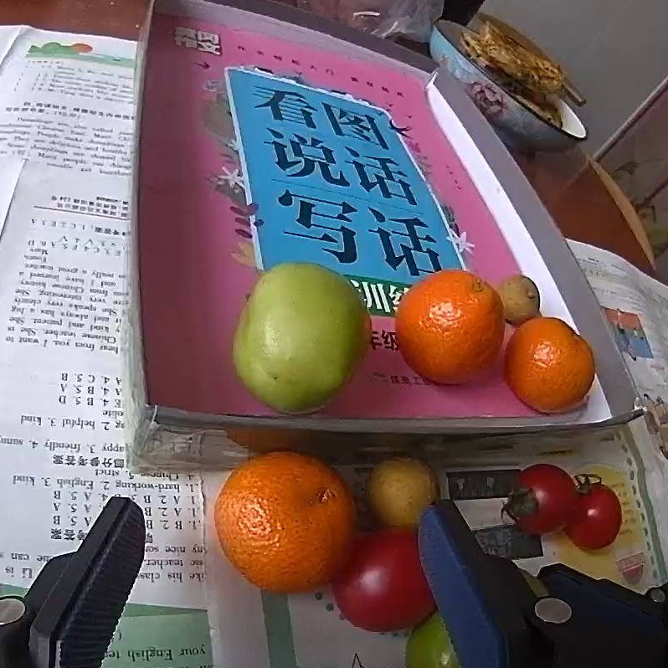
Which one's nearer, the green fruit at column 300, row 338 or the tomato at column 542, row 504? Tell me briefly.
The green fruit is closer.
Tell me the width of the green fruit at column 300, row 338 in the real world. Tell me briefly.
It's about 34 mm across.
Between the green fruit at column 300, row 338 and the tomato at column 542, row 504, how far is it? Tell me briefly.
119 mm
